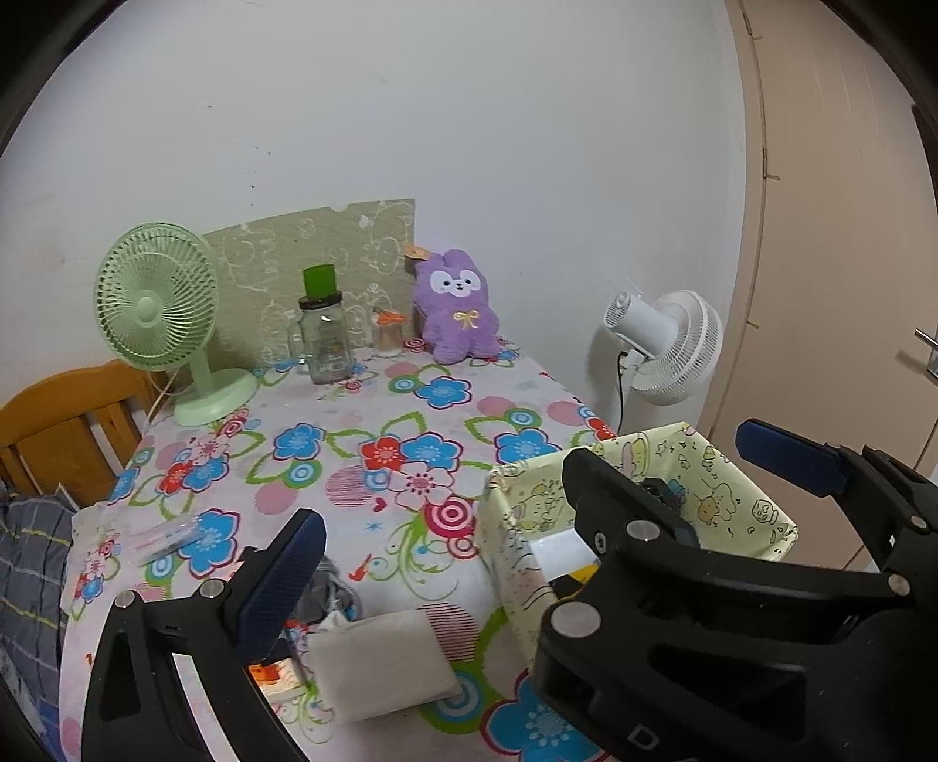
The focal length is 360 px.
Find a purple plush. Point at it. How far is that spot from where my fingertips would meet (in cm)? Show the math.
Where the fingertips would meet: pixel (472, 504), depth ≈ 13.1 cm
Purple plush: pixel (451, 292), depth ≈ 59.8 cm
Forward = object depth - fingertip depth = 59.8 - 13.1 = 46.7 cm
Right of the fingertips ≈ -3.7 cm
Down from the fingertips ≈ -23.8 cm
Straight-line distance = √(forward² + right² + down²) = √(46.7² + (-3.7)² + (-23.8)²) = 52.5 cm
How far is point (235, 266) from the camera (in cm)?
52.1
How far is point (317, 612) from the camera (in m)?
0.22
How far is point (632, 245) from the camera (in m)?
0.79
